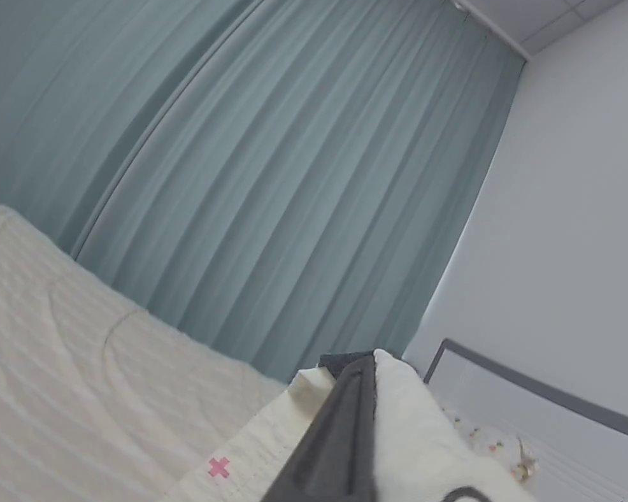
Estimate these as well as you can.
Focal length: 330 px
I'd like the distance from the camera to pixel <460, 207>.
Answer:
1784 millimetres
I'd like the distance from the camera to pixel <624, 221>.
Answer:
763 millimetres
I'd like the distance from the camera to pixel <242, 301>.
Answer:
1594 millimetres
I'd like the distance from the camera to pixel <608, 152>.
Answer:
911 millimetres
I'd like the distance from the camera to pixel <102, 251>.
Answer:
1463 millimetres
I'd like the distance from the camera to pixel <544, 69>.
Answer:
1602 millimetres
